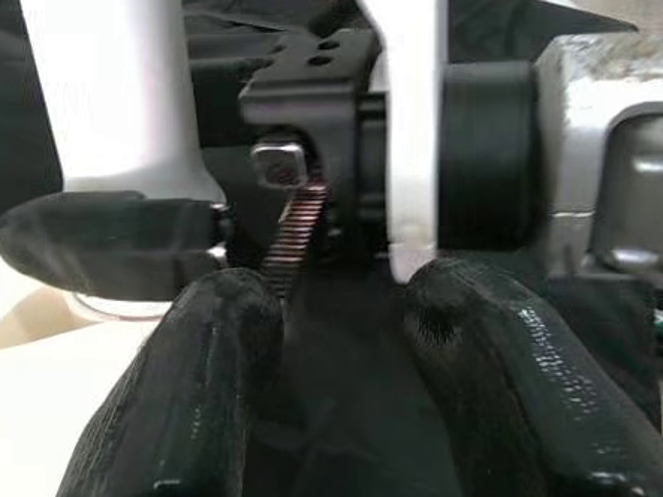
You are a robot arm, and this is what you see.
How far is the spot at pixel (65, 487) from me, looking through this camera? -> 6.0 cm.
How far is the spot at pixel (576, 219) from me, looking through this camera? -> 13.3 cm.
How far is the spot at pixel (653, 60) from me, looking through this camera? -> 12.2 cm.
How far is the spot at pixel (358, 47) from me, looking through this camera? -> 14.0 cm.
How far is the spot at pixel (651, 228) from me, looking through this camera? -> 12.8 cm.
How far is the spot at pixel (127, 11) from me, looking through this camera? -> 14.4 cm.
